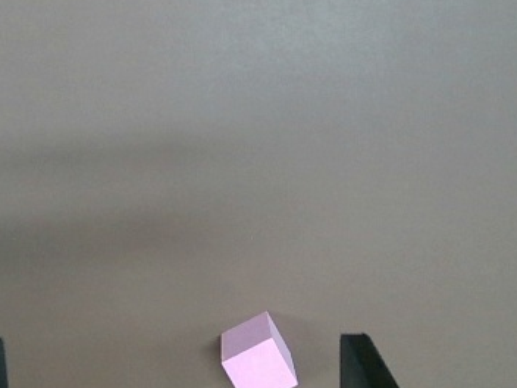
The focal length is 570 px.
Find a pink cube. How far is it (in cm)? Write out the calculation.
Location: (256, 354)
Opposite edges: (228, 374), (285, 346)
Span in pixels = √((285 − 228)² + (374 − 346)²) = 64 px
Actual span ≈ 6.5 cm
Distance from the camera = focal length × actual span ÷ span in pixels = 570 × 6.5 ÷ 64 = 57.9 cm
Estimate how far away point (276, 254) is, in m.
0.632
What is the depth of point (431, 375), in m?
0.649
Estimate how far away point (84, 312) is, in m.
0.641
